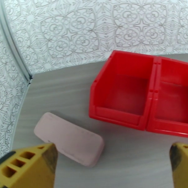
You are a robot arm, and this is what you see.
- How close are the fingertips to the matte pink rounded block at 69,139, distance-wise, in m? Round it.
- 0.17 m.
